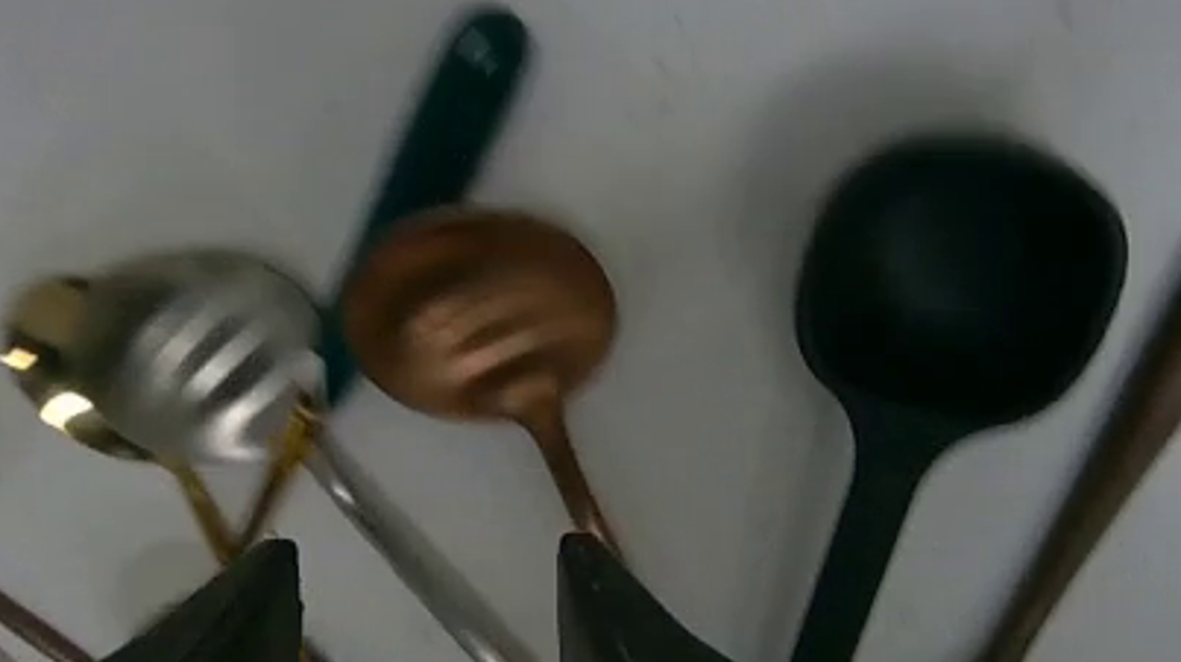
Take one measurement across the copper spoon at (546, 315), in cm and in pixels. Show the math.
Actual span ≈ 3.7 cm
Endpoints: (474, 420), (591, 252)
Apparent span = √((591 - 474)² + (420 - 252)²) = 205 px
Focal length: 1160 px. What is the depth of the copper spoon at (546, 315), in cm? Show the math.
Distance = focal length × actual span / apparent span = 1160 × 3.7 / 205 = 20.9 cm
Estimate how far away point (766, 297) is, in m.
0.205
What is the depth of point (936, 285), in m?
0.171
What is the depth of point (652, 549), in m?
0.230
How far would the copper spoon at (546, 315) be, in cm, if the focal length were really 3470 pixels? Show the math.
Distance = focal length × actual span / apparent span = 3470 × 3.7 / 205 = 62.6 cm
